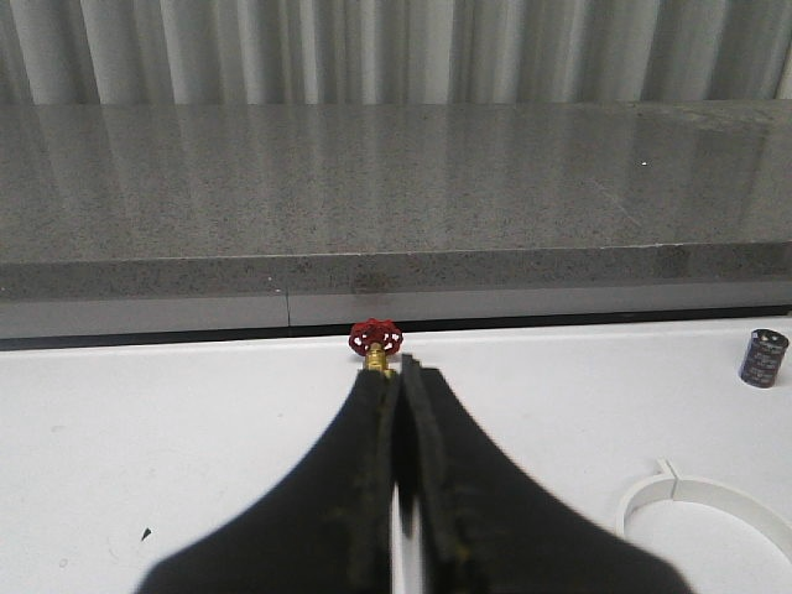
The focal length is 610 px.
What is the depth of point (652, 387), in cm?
55.3
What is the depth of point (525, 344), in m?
0.614
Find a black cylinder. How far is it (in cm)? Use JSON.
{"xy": [769, 345], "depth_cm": 53.1}
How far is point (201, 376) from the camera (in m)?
0.568
